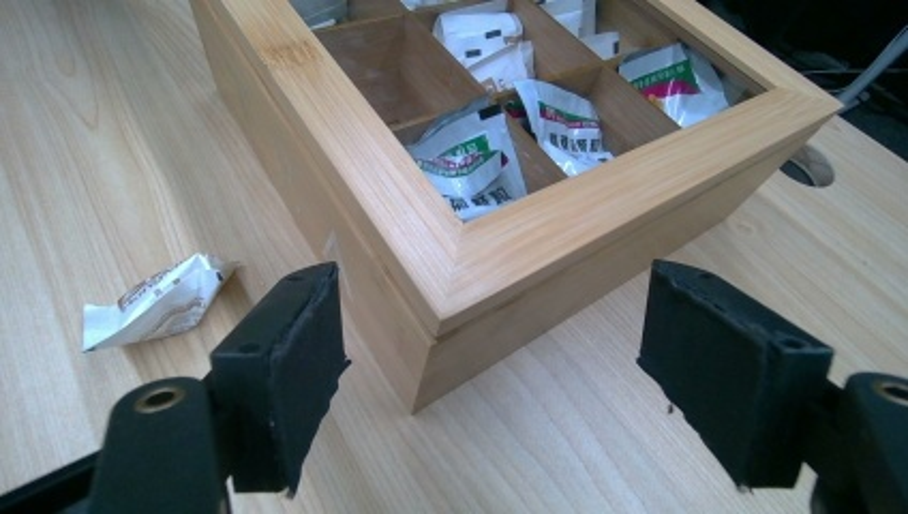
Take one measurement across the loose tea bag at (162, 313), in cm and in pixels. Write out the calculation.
Physical size ≈ 2.5 cm
Opposite edges: (146, 278), (172, 335)
Apparent size = √((172 - 146)² + (335 - 278)²) = 63 px
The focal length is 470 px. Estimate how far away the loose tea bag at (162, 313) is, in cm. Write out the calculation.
Depth = focal length × physical size / apparent size = 470 × 2.5 / 63 = 18.7 cm
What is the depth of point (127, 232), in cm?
22.0
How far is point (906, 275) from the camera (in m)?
0.285
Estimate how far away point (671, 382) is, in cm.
8.7
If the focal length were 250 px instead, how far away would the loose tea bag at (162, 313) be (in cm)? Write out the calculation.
Depth = focal length × physical size / apparent size = 250 × 2.5 / 63 = 9.9 cm
